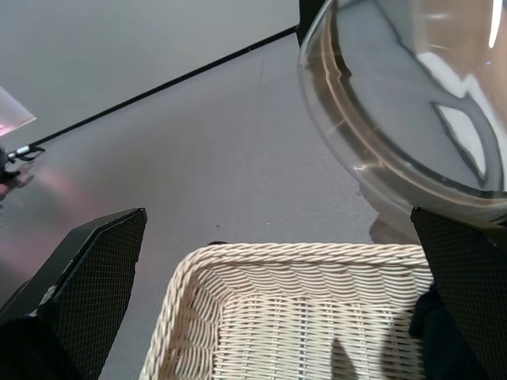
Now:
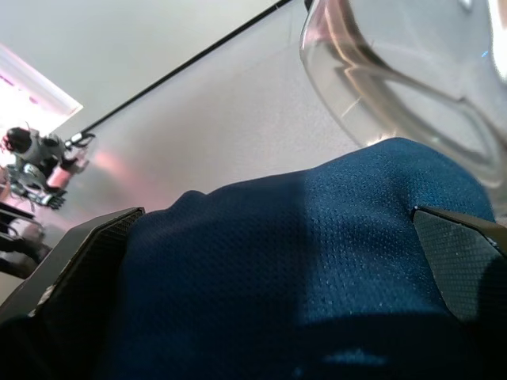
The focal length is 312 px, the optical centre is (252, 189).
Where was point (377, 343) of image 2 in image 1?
out of view
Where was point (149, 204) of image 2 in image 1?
hidden
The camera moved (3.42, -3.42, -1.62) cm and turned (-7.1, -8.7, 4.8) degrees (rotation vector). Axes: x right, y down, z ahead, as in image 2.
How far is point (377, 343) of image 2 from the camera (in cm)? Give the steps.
Same point in image 1: out of view, so can't triangulate
Depth ≈ 6.5 cm
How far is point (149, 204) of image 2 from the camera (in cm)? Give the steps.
Same point in image 1: hidden, so can't triangulate
Depth ≈ 132.0 cm
